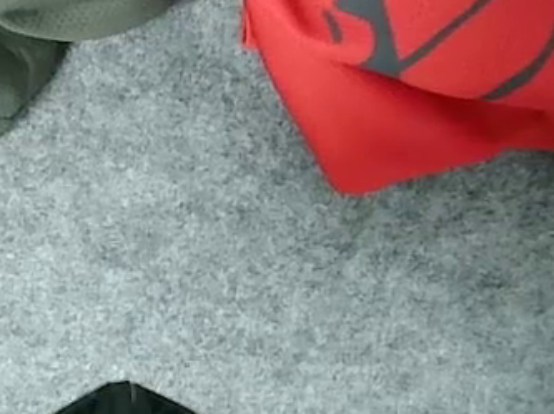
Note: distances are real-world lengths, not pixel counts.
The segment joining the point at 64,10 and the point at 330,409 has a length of 0.138 m.
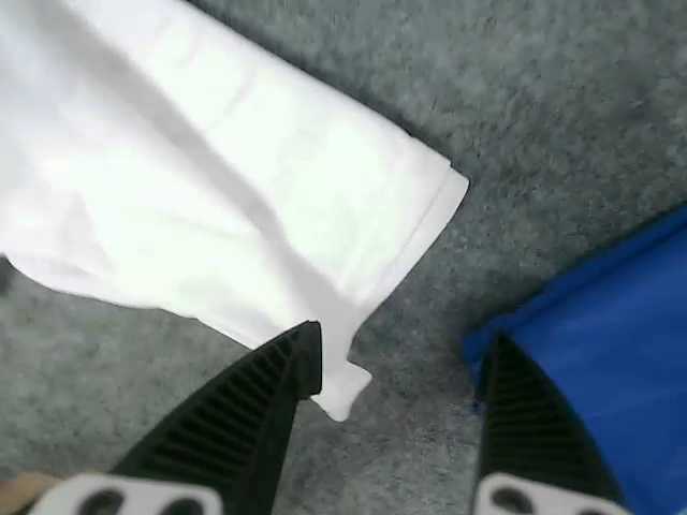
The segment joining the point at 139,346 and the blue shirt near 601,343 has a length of 0.225 m.
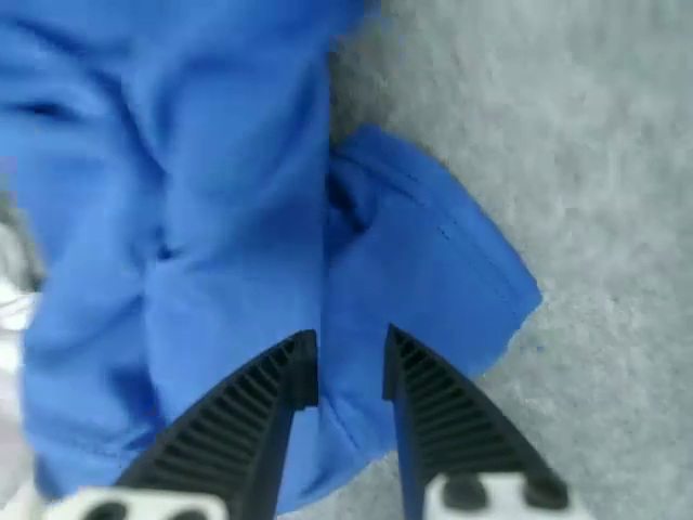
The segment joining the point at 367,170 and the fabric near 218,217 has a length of 0.063 m.
